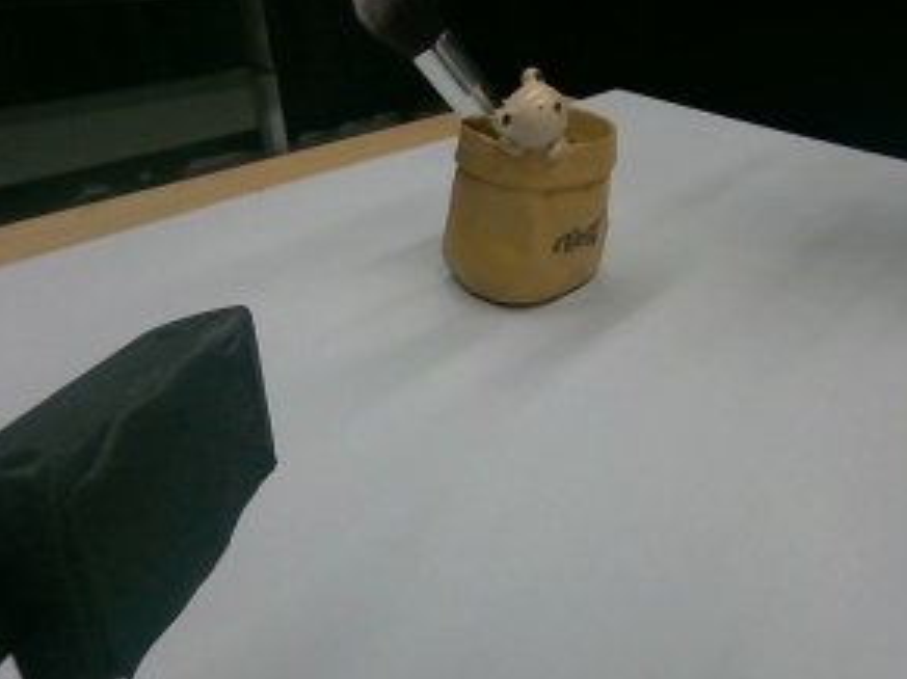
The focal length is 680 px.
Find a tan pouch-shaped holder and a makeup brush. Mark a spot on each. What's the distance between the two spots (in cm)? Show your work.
Tan pouch-shaped holder: at (525, 219), depth ≈ 30.6 cm
Makeup brush: at (422, 32), depth ≈ 28.1 cm
Difference across the image ≈ 8.4 cm
Depth difference = 30.6 - 28.1 = 2.5 cm
Total distance = sqrt(difference across the image^2 + depth difference^2) = sqrt(8.4^2 + 2.5^2) = 8.8 cm
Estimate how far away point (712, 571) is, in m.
0.211
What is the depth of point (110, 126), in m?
1.574
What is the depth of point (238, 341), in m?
0.073
